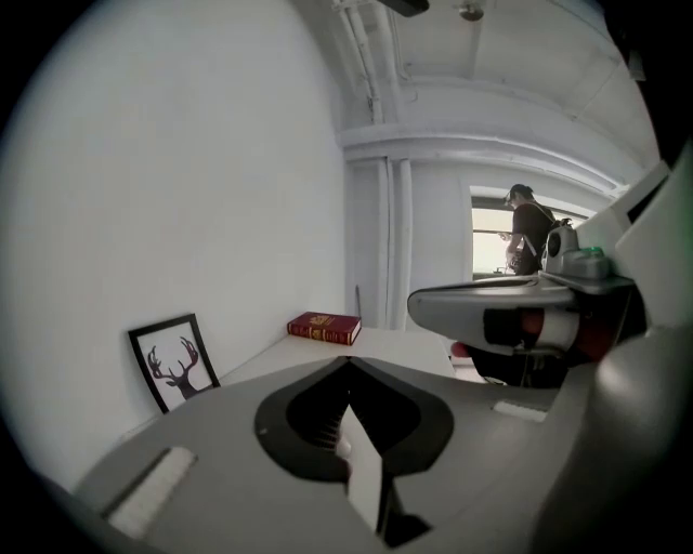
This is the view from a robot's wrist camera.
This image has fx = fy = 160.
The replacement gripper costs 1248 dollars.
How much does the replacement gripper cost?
The replacement gripper costs 1248 dollars.

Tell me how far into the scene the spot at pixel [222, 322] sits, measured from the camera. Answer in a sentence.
The camera is separated from the spot at pixel [222, 322] by 14.5 inches.

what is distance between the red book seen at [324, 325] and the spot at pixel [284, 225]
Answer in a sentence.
The estimated distance from the spot at pixel [284, 225] to the red book seen at [324, 325] is 17.0 inches.

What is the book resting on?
The book is resting on the white table.

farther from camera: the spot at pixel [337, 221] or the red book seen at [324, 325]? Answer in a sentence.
Comparing the red book seen at [324, 325] and the spot at pixel [337, 221], the more distant object is the spot at pixel [337, 221].

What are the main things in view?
Framed deer picture, book, white table, gripper, person, window, pipes

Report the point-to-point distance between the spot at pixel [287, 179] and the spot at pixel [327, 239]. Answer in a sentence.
The distance separating the spot at pixel [287, 179] and the spot at pixel [327, 239] is roughly 18.7 inches.

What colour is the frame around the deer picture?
Black

